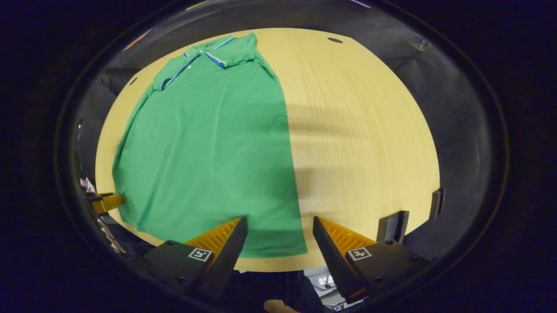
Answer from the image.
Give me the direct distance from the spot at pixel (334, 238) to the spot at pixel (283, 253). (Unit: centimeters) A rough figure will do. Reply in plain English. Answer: It's about 8 centimetres.
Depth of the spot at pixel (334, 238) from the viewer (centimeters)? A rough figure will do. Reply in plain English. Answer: 9 centimetres, roughly.
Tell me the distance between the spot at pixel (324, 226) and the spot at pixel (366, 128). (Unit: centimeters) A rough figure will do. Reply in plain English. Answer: About 16 centimetres apart.
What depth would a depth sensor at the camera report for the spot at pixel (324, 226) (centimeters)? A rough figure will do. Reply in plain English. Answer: I'd say 12 centimetres.
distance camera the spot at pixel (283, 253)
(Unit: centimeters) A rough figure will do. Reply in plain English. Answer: It's about 13 centimetres away.
